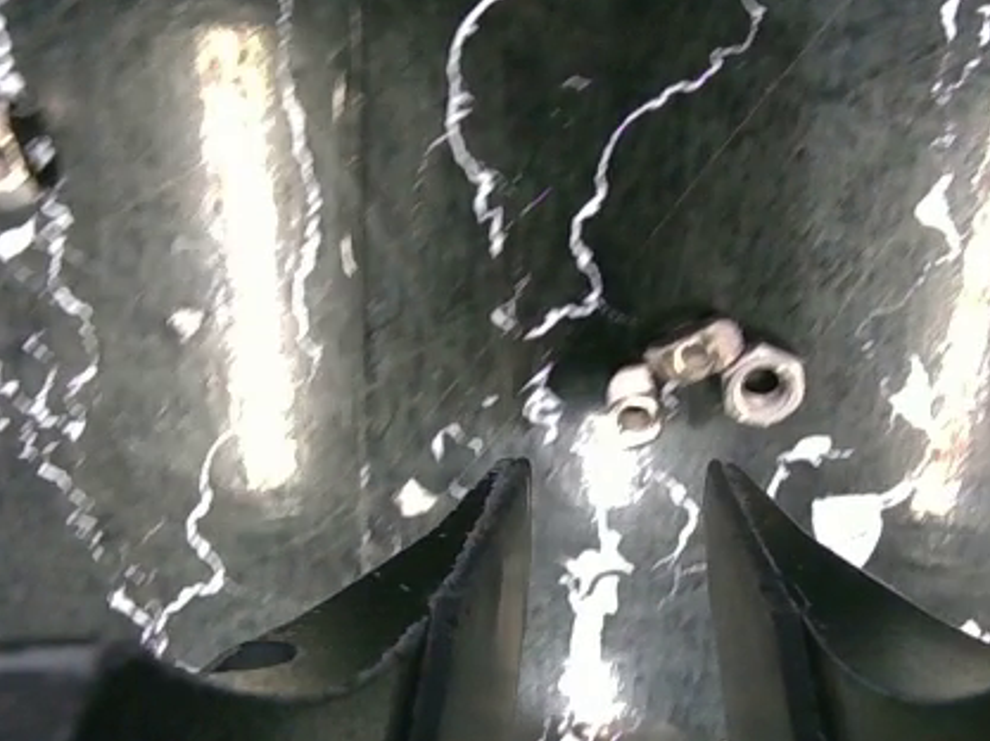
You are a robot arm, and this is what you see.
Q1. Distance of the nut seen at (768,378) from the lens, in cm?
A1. It's 16.0 cm away.

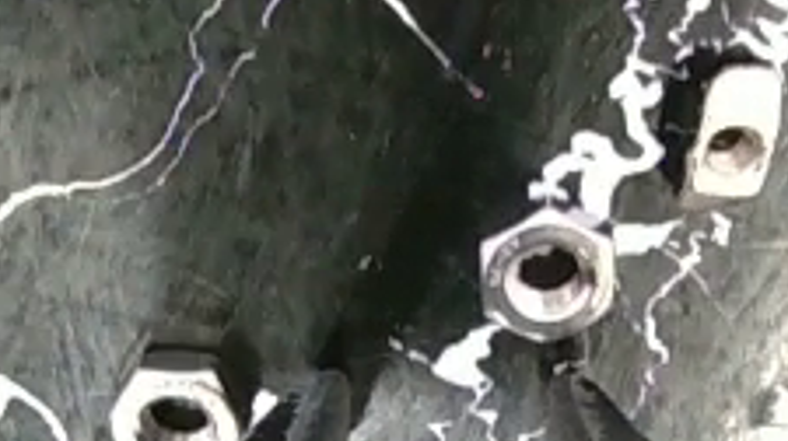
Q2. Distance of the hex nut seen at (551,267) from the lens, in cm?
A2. It's 14.5 cm away.

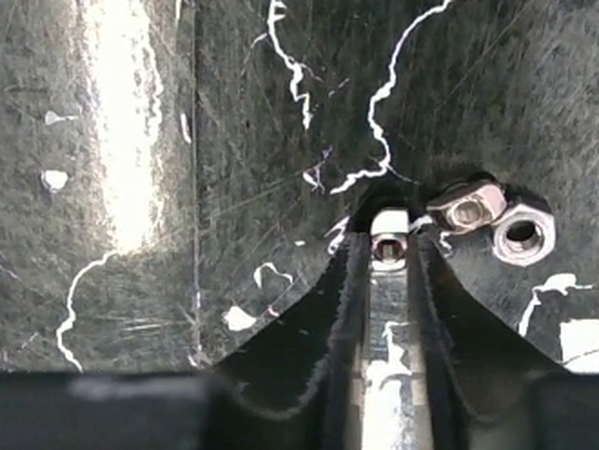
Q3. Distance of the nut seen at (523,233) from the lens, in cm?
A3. It's 15.0 cm away.

